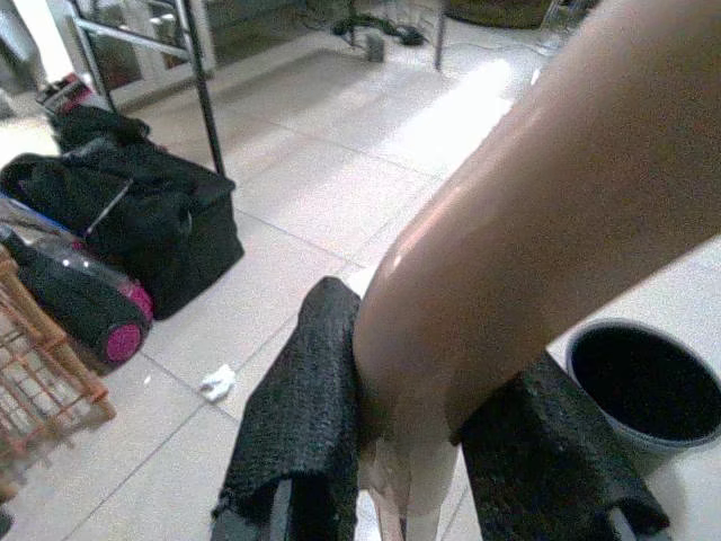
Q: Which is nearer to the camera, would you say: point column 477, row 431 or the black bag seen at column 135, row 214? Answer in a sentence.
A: Point column 477, row 431 is the nearer one.
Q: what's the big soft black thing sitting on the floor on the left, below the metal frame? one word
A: bag
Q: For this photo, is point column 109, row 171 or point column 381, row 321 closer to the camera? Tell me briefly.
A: Point column 381, row 321, I think.
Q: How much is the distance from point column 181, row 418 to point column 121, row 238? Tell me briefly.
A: Somewhere around 377 millimetres.
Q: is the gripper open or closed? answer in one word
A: open
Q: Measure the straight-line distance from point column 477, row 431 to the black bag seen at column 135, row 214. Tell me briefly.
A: approx 974 millimetres
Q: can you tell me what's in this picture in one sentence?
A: a gripper with two black textured fingers has a shiny brown curved object between them, above a pale tiled floor with a black bag, a black cylinder with a pink end, an orange-brown rack and a round dark container around it.
